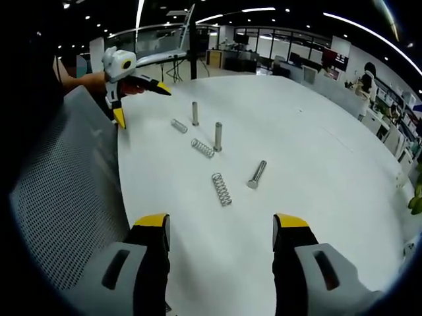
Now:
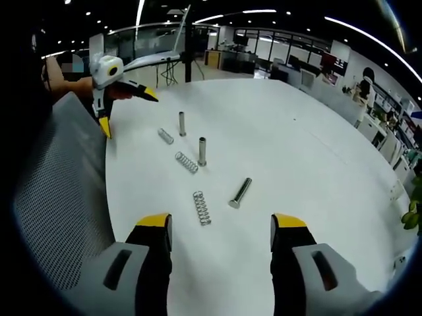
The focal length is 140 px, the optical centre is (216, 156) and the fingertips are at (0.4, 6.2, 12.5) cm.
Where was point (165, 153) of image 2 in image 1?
[180, 142]
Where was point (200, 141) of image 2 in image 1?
[217, 125]
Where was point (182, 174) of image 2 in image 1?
[198, 159]
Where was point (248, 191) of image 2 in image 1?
[264, 172]
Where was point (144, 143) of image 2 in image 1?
[158, 133]
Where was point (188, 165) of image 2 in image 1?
[205, 151]
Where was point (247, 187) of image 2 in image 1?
[263, 169]
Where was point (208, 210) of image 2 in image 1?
[228, 191]
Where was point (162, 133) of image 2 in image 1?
[175, 123]
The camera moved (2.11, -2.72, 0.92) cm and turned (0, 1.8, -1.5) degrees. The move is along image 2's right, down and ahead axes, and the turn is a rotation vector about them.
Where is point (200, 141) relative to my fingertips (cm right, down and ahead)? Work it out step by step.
Same point in image 1: (217, 125)
Lens distortion: small
With the camera's turn undone = (217, 125) rotated by (0, -1.8, 1.5) degrees = (213, 125)
Shift in y = 125 - 141 = -16 px
Pixels from centre = 125 - 156 = -31 px
Depth = (focal length * move down - pixels from centre * move ahead) / shift = (140 * (-2.72) - (-31) * 0.92) / (-16) = (-380.8 - (-28.52)) / (-16) = -352.28 / (-16) = 22.0 cm
Right of the camera = (x - centre x) * depth / focal length = (200 - 216) * 22.0 / 140 = -2.5 cm
Down from the camera = (y - centre y) * depth / focal length = (141 - 156) * 22.0 / 140 = -2.4 cm
Offset = (right, down, depth) - fingertips = (-2.5, -2.4, 22.0) - (0.4, 6.2, 12.5) = (-2.9, -8.6, 9.5) cm
Would the fingertips close on that exact spot? no
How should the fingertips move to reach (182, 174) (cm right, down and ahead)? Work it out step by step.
Same point in image 1: (198, 159)
Lens distortion: small
With the camera's turn undone = (198, 159) rotated by (0, -1.8, 1.5) degrees = (193, 158)
Shift in y = 158 - 174 = -16 px
Pixels from centre = 158 - 156 = 2 px
Depth = (focal length * move down - pixels from centre * move ahead) / shift = (140 * (-2.72) - 2 * 0.92) / (-16) = (-380.8 - 1.84) / (-16) = -382.64 / (-16) = 23.9 cm
Right of the camera: about -6.0 cm
Down from the camera: about 3.1 cm
Offset = (right, down, depth) - fingertips = (-6.0, 3.1, 23.9) - (0.4, 6.2, 12.5) = (-6.4, -3.1, 11.4) cm
Would the fingertips close on that exact spot? no
